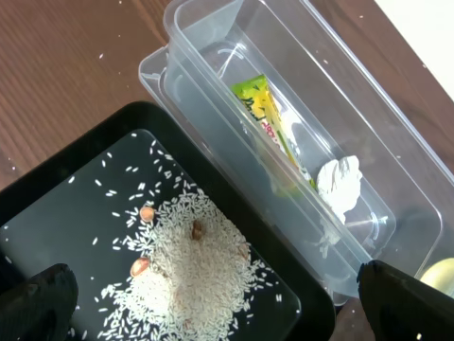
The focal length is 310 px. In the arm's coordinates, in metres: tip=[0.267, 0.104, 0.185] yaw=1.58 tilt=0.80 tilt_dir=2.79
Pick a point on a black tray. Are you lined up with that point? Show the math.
Black tray: at (52, 231)
Spot straight below the gripper: (139, 268)
Error right in the image ≈ -0.075 m
Error up in the image ≈ 0.030 m
Image right, in the arm's axes = (cos(yaw), sin(yaw)) = (cos(1.58), sin(1.58)) = (-0.009, 1.000)
Image up, in the arm's axes = (-sin(yaw), cos(yaw)) = (-1.000, -0.009)
Move = error right * image right + error up * image up = -0.075 * (-0.009, 1.000) + 0.030 * (-1.000, -0.009) = (-0.029, -0.075) m
New position = tip + move = (0.267, 0.104) + (-0.029, -0.075) = (0.238, 0.029) m
Length of the move = sqrt((-0.029)^2 + (-0.075)^2) = 0.080 m
Lined up (within 0.02 m)? 0.080 >= 0.02, so no
